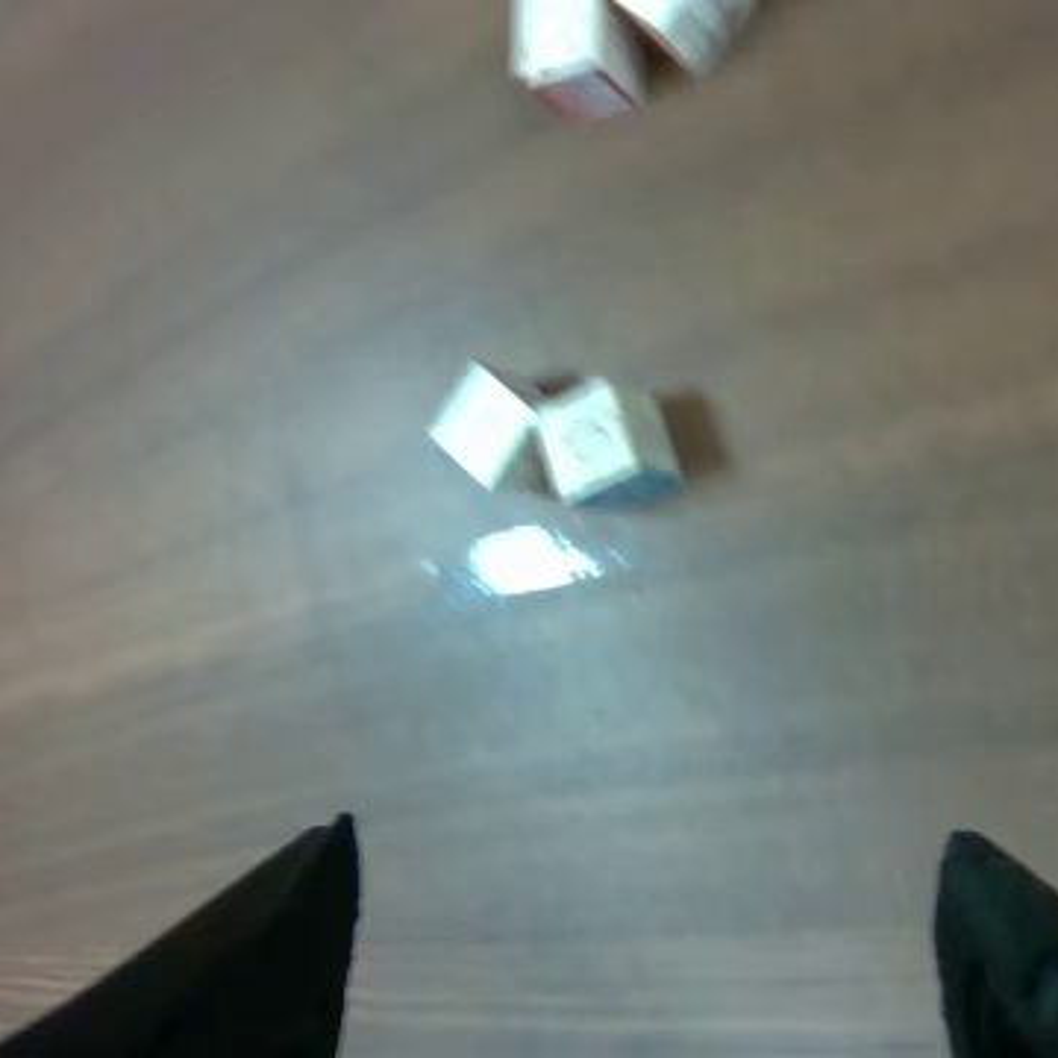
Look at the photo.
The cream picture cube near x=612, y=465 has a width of 1.6 inches.
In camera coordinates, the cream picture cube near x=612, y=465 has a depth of 11.3 inches.
